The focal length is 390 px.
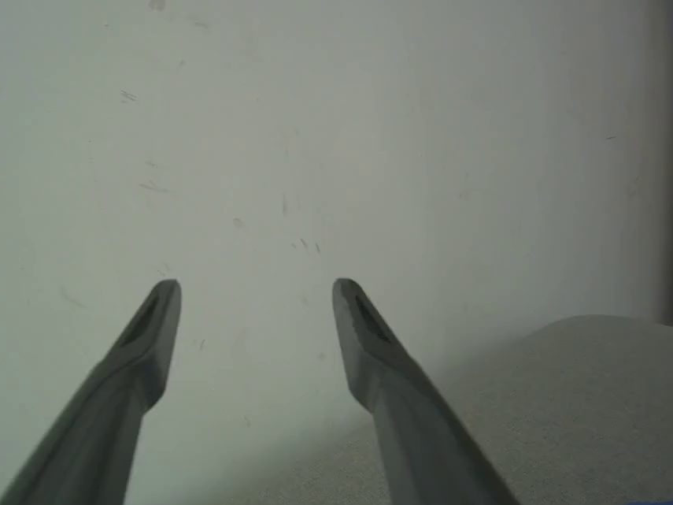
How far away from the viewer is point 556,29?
0.65m

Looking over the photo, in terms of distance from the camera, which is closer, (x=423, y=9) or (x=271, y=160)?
(x=271, y=160)

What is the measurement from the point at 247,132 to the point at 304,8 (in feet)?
0.52

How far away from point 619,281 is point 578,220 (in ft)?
0.65

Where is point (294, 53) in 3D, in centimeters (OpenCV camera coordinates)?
(-4.6, -22.5, 42.5)

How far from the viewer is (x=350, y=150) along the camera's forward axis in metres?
0.48

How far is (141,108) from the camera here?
34.6 cm

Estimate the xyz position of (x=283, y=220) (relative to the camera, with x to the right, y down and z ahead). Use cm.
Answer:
(-6.2, -3.7, 44.7)

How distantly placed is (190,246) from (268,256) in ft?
0.30

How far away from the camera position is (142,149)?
13.84 inches

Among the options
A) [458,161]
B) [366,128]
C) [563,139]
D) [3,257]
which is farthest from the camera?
[563,139]

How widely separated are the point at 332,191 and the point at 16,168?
0.33m

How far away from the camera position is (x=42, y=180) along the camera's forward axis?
0.31 meters

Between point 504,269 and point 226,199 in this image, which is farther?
point 504,269

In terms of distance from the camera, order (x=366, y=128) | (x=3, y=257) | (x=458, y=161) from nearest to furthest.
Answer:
1. (x=3, y=257)
2. (x=366, y=128)
3. (x=458, y=161)

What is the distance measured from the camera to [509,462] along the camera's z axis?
0.38 meters

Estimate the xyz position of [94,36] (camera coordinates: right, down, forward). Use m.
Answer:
(-0.222, -0.201, 0.316)

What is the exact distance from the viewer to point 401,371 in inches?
3.05

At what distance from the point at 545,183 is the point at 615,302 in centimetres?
34.1

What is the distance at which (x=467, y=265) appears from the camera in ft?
2.05

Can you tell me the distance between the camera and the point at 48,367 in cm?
33.8

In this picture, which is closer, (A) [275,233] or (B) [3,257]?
(B) [3,257]

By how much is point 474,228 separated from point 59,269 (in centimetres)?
54.8
